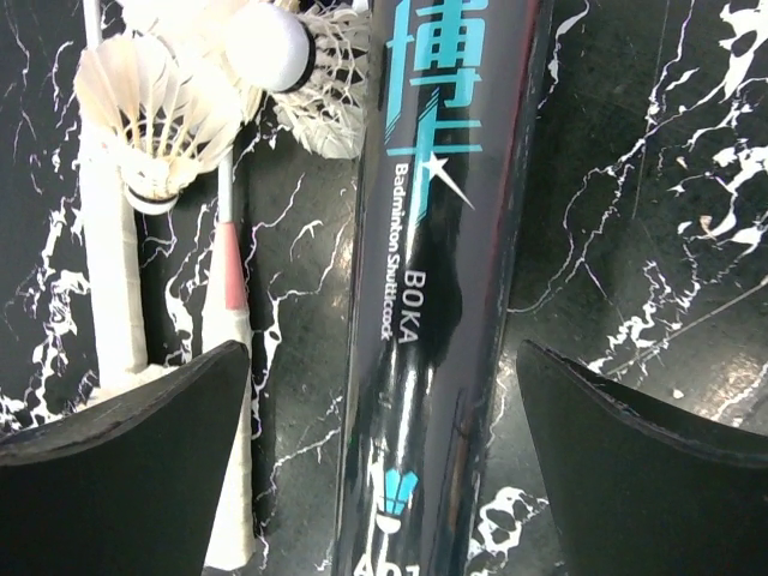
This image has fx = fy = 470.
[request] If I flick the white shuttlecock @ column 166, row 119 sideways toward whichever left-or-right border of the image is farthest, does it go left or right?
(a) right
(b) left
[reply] (a) right
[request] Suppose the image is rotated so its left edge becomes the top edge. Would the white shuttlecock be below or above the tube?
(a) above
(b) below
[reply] (a) above
